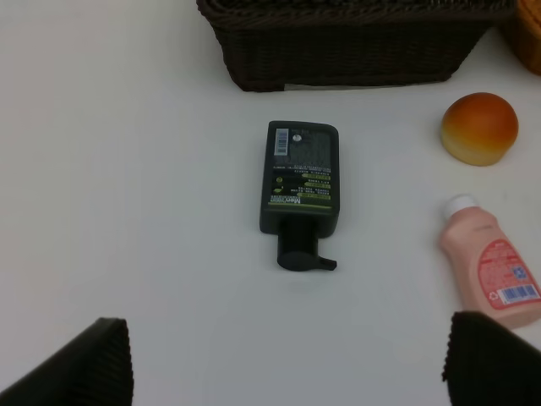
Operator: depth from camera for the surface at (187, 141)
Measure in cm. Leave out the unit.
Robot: 48.2
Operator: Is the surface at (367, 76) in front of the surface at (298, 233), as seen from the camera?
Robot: no
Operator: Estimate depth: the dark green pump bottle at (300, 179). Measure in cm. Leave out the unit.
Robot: 41.9
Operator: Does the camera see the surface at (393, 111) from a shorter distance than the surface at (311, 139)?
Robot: no
